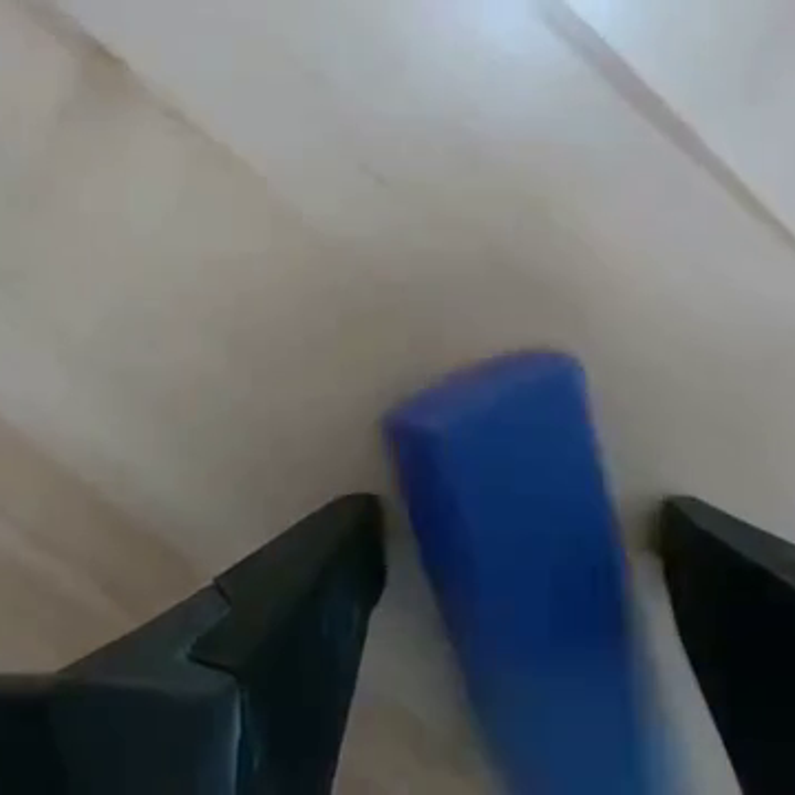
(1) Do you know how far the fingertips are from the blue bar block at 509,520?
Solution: 0.013 m.
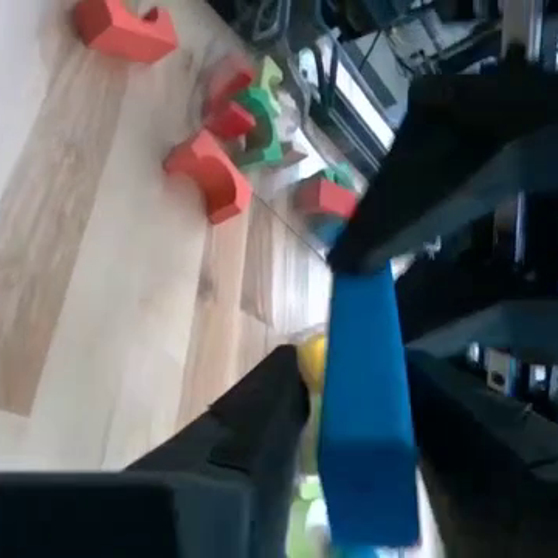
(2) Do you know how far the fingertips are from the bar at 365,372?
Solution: 0.022 m.
